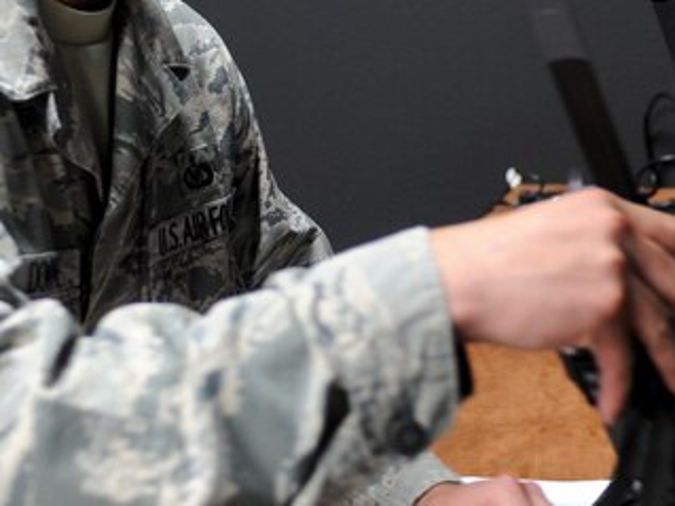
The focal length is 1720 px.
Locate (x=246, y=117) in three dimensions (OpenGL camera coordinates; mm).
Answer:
(-79, 118, -1505)

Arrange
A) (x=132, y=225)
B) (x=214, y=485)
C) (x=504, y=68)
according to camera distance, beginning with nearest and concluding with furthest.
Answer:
(x=214, y=485) < (x=132, y=225) < (x=504, y=68)

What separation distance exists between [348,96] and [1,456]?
1727 millimetres

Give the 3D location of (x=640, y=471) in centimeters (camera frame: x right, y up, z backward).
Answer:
(15, -11, -84)

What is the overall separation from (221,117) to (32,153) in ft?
0.93

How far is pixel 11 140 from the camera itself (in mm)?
1184

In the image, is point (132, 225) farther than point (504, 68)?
No

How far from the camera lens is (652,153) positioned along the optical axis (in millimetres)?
2287

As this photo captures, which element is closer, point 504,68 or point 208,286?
point 208,286

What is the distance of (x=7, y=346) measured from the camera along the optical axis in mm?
780

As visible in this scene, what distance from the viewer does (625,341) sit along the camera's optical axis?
0.77 metres

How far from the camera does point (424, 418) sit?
0.77 m

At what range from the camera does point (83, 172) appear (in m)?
1.26

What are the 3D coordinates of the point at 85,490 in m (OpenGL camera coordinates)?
(-0.11, -0.10, -0.76)

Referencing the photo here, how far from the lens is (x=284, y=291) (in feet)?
2.56

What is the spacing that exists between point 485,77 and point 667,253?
159 centimetres

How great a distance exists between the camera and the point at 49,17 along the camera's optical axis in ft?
4.28

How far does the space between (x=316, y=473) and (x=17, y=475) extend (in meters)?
0.13

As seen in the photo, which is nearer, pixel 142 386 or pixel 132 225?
pixel 142 386

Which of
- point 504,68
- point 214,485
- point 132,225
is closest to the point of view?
point 214,485

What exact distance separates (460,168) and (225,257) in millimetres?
1013

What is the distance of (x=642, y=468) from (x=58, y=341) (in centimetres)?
28

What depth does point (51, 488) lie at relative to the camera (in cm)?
76
